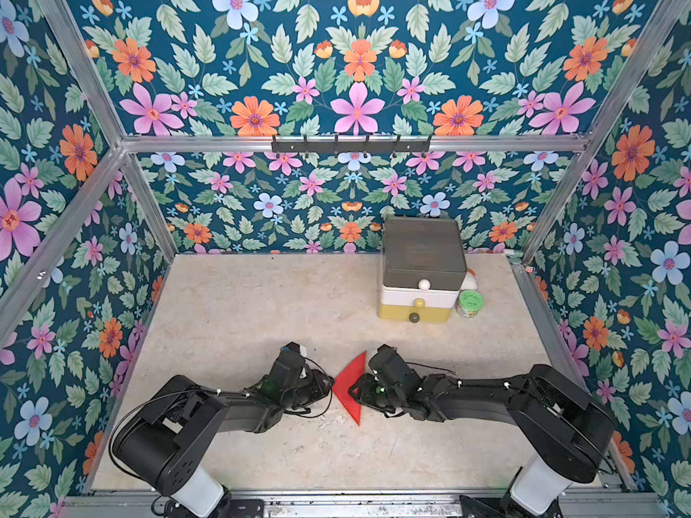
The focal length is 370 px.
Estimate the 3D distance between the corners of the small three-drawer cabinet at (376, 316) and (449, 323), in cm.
20.6
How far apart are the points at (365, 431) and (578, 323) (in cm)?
66.8
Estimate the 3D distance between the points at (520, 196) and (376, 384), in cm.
72.2
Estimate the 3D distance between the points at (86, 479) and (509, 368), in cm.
105.5
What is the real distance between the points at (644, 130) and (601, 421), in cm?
69.4
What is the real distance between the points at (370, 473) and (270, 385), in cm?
30.4
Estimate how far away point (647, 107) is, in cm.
80.0
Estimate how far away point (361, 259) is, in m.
1.213
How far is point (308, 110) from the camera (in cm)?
89.5
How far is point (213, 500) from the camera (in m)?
0.630
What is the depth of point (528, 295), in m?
1.153
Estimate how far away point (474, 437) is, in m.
0.858
